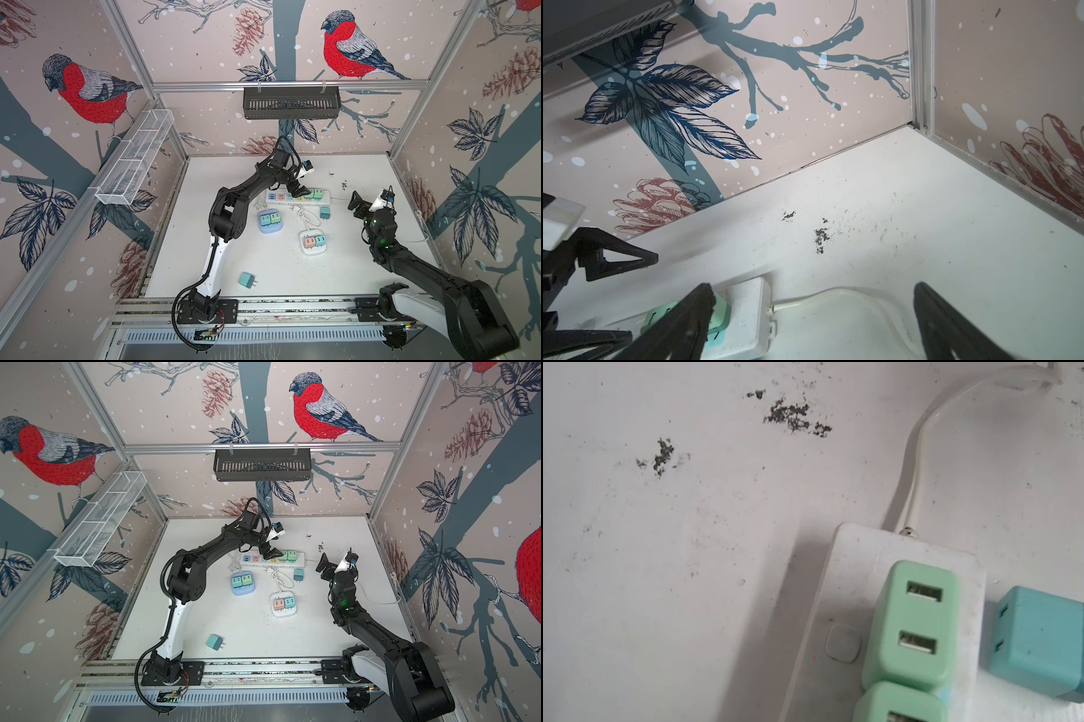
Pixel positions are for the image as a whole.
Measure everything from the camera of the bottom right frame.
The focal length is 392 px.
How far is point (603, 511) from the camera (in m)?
0.240
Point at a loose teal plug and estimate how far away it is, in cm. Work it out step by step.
Location: (1047, 649)
Endpoints: (1052, 695), (1078, 601)
Apparent size = sqrt((1078 - 1052)**2 + (695 - 601)**2) = 98 px
Actual size ~ 4.4 cm
Depth = focal length * actual size / apparent size = 392 * 4.4 / 98 = 17.6 cm
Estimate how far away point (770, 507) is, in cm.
24.2
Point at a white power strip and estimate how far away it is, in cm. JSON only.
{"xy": [810, 685], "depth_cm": 16.8}
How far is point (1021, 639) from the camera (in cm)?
18.2
